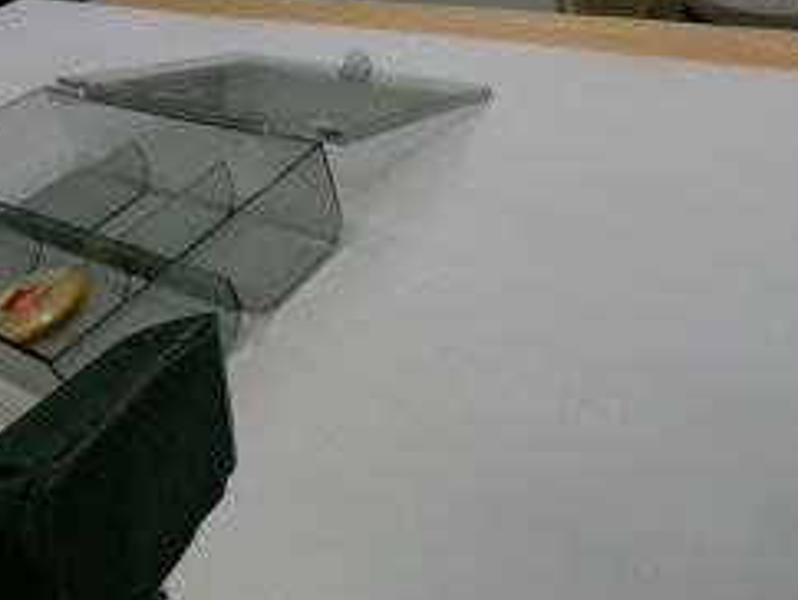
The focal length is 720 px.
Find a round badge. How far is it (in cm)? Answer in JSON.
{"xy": [28, 304], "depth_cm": 27.8}
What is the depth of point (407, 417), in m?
0.22
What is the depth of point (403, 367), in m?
0.24
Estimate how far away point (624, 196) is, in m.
0.29
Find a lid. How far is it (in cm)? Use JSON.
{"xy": [258, 93], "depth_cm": 39.4}
